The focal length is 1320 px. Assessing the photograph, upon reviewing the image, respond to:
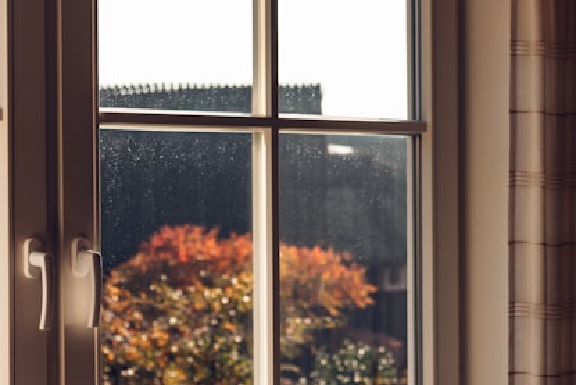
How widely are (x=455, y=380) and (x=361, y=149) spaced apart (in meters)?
0.53

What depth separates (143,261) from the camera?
7.64ft

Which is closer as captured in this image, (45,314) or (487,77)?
(45,314)

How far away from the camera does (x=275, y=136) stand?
2478 millimetres

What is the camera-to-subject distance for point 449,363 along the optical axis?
277cm

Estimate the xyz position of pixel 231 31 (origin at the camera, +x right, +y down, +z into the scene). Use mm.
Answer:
(-105, -296, 2433)

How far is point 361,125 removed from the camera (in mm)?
2615

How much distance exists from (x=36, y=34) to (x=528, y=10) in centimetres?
91

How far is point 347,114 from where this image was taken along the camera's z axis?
8.60ft

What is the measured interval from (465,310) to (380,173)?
14.1 inches

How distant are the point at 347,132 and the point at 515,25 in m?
0.38

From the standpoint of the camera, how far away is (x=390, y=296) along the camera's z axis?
8.94 feet

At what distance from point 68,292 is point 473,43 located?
42.2 inches

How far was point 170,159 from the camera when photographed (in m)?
2.36

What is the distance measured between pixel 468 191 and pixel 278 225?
0.51 metres

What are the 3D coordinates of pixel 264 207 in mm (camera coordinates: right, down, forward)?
(-44, 29, 2477)

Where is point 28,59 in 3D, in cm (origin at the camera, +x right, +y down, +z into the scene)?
(-42, -22, 214)

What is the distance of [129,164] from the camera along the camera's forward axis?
7.56 feet

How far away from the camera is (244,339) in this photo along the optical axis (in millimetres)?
2481
